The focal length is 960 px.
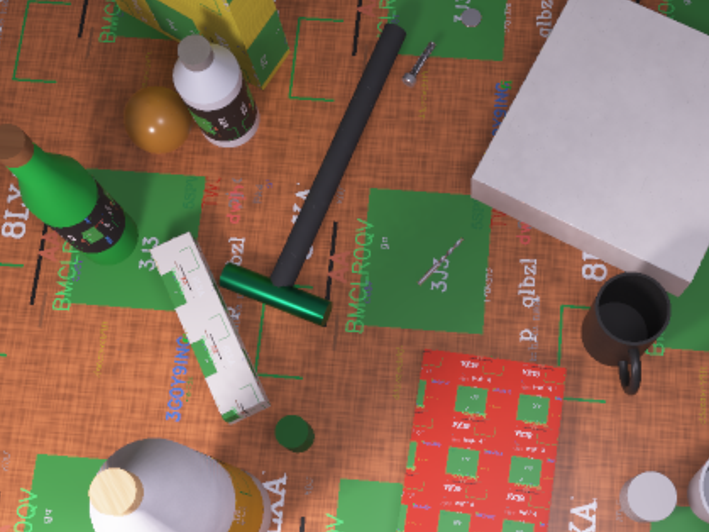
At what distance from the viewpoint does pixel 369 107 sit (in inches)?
39.40

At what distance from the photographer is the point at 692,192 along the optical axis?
2.971 feet

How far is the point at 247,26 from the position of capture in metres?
0.938

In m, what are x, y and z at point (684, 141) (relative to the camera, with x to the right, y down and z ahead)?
(0.320, -0.121, 0.922)

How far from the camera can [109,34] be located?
3.534 ft

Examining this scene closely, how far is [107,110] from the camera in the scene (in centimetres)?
105.1

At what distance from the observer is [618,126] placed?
3.061ft

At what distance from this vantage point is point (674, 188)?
2.981 feet

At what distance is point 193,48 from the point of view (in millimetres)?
900

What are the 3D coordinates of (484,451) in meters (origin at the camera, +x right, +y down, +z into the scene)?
(0.122, 0.174, 0.887)

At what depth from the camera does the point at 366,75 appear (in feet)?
3.303
